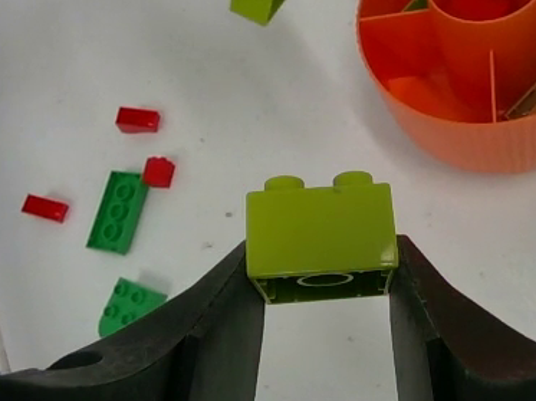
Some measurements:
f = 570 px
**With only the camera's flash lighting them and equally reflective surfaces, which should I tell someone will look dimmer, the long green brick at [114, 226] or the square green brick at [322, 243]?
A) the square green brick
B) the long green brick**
B) the long green brick

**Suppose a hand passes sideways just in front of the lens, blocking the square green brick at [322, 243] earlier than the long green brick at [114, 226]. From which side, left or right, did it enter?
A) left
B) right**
B) right

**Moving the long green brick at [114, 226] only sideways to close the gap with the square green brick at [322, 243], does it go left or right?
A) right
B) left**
A) right

